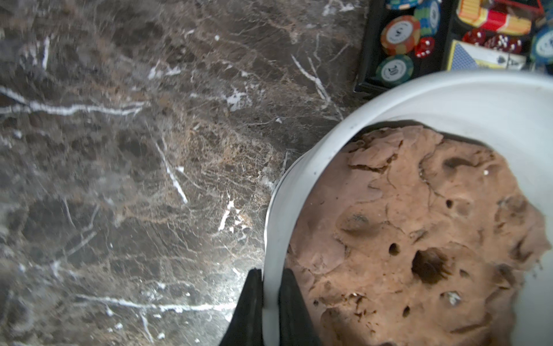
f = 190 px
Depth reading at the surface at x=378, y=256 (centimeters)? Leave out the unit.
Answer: 11.0
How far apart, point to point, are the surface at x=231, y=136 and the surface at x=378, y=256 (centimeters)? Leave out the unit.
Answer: 20.5
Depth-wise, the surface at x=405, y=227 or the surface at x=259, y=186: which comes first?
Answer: surface at x=405, y=227
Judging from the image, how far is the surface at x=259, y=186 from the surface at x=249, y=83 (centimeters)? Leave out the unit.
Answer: 13.0
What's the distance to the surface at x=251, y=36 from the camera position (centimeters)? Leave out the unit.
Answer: 26.5
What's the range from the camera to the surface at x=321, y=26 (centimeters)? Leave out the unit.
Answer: 26.6
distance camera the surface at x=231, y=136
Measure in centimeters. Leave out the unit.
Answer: 25.7
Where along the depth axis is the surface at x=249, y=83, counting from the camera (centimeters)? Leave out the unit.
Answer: 26.1
